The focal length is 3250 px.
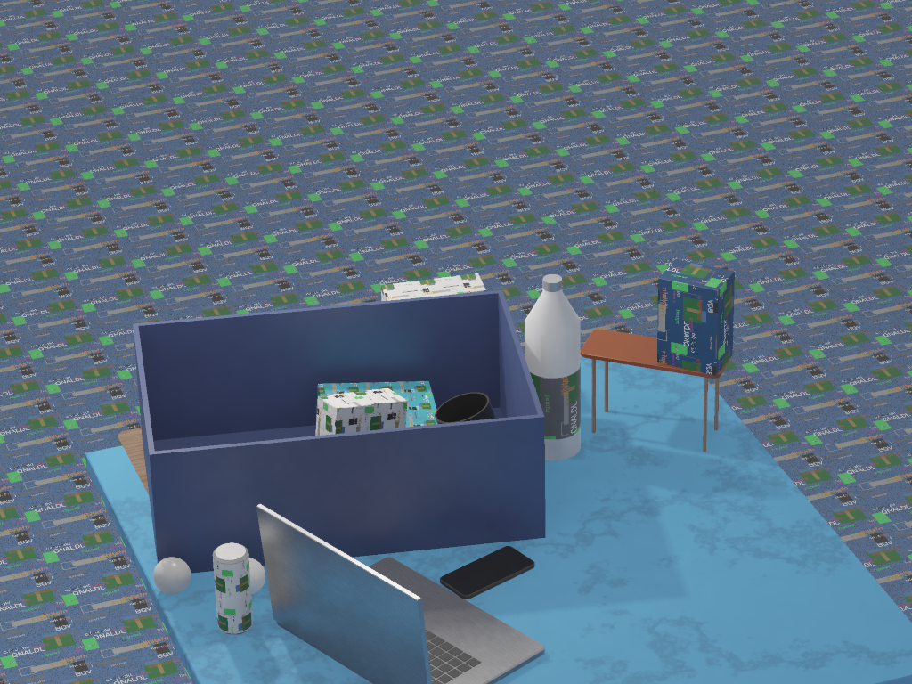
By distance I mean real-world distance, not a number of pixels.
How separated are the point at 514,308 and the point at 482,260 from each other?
23.6cm

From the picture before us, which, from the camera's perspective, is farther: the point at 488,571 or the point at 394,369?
the point at 394,369

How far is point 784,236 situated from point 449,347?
234.0 centimetres

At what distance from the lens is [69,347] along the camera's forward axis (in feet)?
23.375

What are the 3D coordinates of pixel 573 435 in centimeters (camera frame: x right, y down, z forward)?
(18.8, 15.1, 522.8)

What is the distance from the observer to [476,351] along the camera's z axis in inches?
209.26

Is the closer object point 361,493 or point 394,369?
point 361,493

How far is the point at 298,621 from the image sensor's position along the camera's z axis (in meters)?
4.799

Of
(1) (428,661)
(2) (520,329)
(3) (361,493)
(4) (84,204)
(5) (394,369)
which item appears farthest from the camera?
(4) (84,204)

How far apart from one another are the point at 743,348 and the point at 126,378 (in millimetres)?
1338

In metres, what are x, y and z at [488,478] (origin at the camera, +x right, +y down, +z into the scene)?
(0.050, 0.209, 4.973)

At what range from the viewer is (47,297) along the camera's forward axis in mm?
7324

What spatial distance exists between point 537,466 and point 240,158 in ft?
10.044

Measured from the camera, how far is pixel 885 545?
20.961 ft

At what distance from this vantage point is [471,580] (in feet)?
16.183

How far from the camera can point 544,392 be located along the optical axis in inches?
203.72

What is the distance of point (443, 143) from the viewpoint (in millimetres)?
7946
